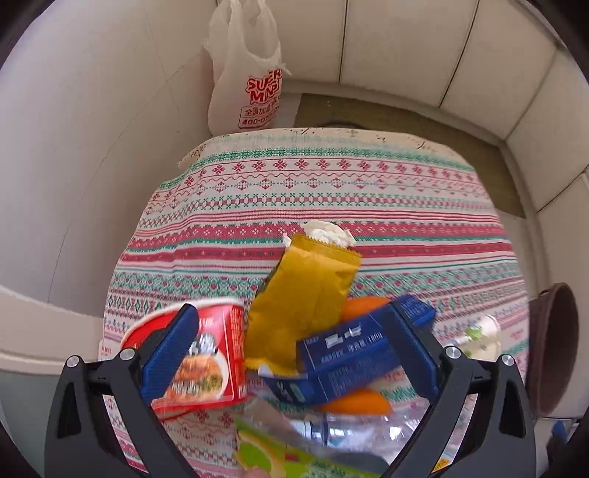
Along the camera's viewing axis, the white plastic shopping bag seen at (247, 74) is 43 centimetres out.
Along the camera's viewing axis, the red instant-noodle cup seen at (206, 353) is 14 centimetres out.
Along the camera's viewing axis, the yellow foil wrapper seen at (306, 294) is 17 centimetres out.
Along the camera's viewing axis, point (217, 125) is 58 centimetres out.
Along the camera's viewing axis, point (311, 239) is 17 centimetres out.
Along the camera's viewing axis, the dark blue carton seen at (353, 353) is 14 centimetres out.
